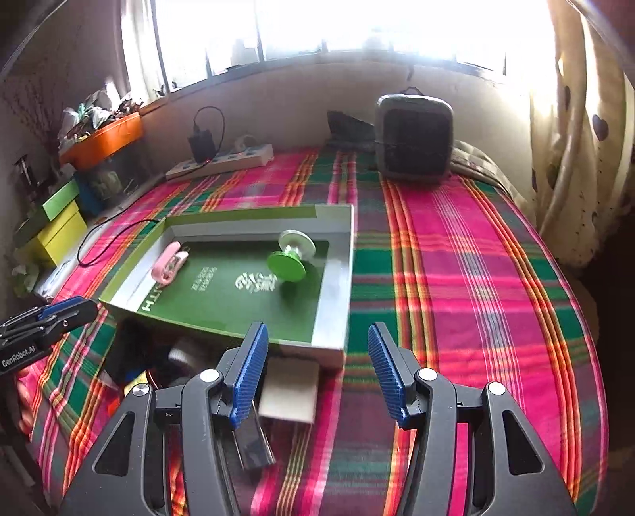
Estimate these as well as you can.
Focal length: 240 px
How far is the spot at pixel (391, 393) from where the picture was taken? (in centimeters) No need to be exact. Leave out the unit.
8
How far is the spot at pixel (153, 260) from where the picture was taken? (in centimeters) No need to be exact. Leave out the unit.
26
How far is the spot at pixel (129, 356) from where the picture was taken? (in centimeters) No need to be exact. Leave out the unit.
16
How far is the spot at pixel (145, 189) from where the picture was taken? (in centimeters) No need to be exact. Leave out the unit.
51
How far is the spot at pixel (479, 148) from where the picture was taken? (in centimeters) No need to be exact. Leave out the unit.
42
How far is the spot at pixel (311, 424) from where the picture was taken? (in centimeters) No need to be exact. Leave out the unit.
13
